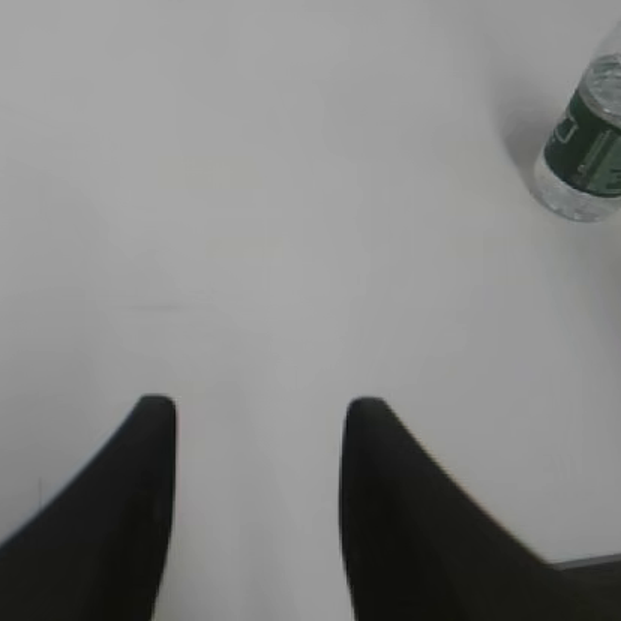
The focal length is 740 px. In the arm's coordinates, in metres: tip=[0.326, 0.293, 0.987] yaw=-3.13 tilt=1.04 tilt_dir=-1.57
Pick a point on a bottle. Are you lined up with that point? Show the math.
Bottle: at (614, 126)
Spot straight below the gripper: below the picture
Offset right in the picture ~ 0.196 m
Offset up in the picture ~ 0.253 m
Picture right, in the arm's axes = (cos(yaw), sin(yaw)) = (cos(-3.13), sin(-3.13)) = (-1.000, -0.012)
Picture up, in the arm's axes = (-sin(yaw), cos(yaw)) = (0.012, -1.000)
Move = offset right * picture right + offset up * picture up = 0.196 * (-1.000, -0.012) + 0.253 * (0.012, -1.000) = (-0.193, -0.255) m
Goal = tip + move = (0.326, 0.293) + (-0.193, -0.255) = (0.133, 0.038) m
Distance to move = sqrt((-0.193)**2 + (-0.255)**2) = 0.320 m
Lined up (within 0.02 m)? 0.320 >= 0.02, so no
